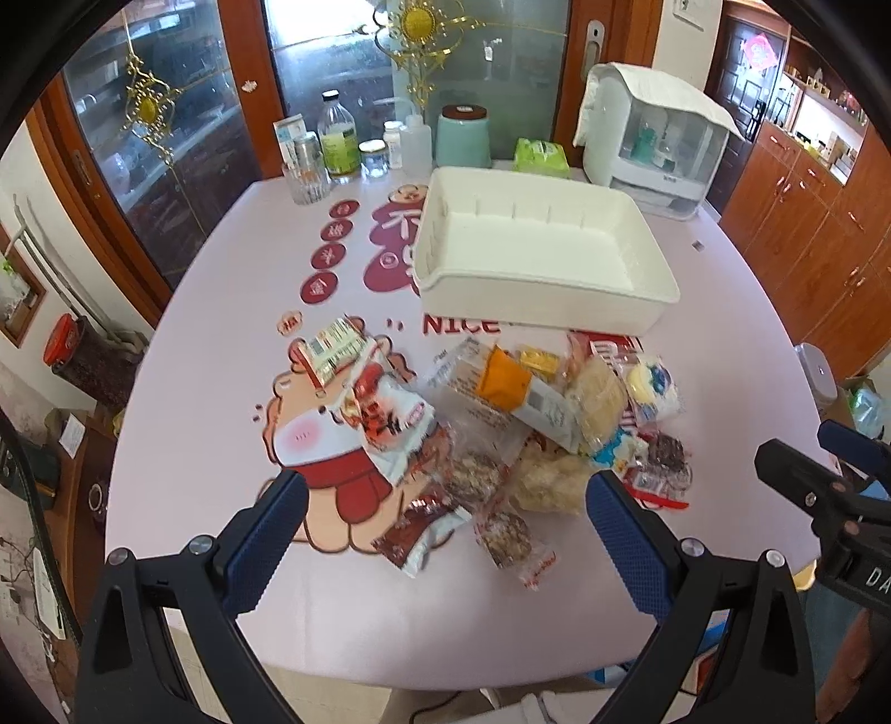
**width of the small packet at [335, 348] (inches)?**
Approximately 3 inches.

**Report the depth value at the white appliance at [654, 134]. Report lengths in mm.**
Maybe 415 millimetres.

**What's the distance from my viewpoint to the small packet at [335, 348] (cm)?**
About 37 centimetres.

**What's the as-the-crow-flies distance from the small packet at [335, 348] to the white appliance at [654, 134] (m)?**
Estimated: 0.65 metres.

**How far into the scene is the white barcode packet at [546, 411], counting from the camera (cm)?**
29 centimetres.

